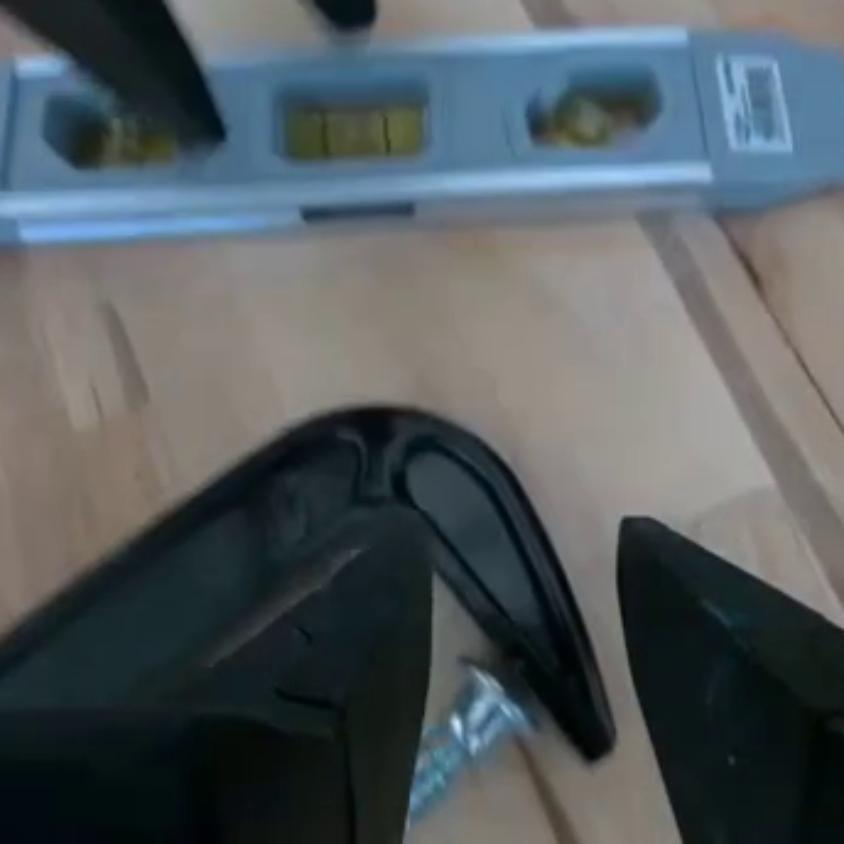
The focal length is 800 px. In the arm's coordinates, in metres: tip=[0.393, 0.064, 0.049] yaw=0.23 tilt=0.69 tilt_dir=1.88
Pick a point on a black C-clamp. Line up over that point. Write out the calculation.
Black C-clamp: at (450, 514)
Going straight down, the gripper lands at: (523, 572)
Gap right in the picture: about -0.013 m
Gap up in the picture: about 0.010 m
Picture right, in the arm's axes = (cos(yaw), sin(yaw)) = (cos(0.23), sin(0.23)) = (0.974, 0.228)
Picture up, in the arm's axes = (-sin(yaw), cos(yaw)) = (-0.228, 0.974)
Move = gap right * picture right + gap up * picture up = -0.013 * (0.974, 0.228) + 0.010 * (-0.228, 0.974) = (-0.015, 0.007) m
Target = tip + move = (0.393, 0.064) + (-0.015, 0.007) = (0.378, 0.071) m
Length of the move = sqrt((-0.015)^2 + 0.007^2) = 0.017 m
Lined up before moving (within 0.02 m)? 0.017 < 0.02, so yes
